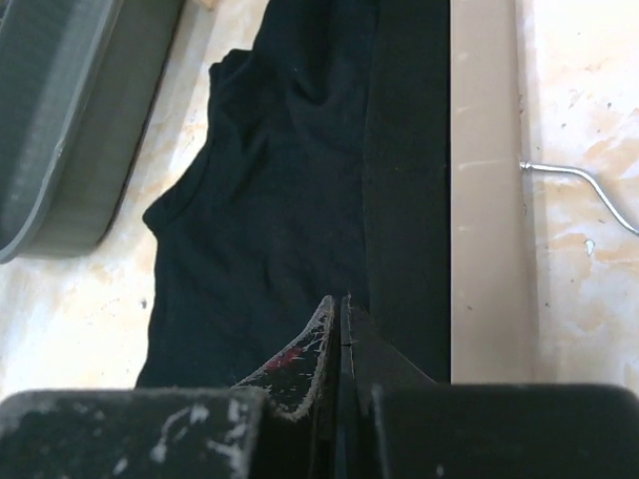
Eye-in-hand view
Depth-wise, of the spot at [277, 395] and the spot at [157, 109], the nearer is the spot at [277, 395].
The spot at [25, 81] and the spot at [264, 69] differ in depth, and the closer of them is the spot at [264, 69].
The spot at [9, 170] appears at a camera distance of 52 centimetres.
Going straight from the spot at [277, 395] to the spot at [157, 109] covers 37 centimetres.
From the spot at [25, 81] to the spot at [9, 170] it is 10 centimetres.
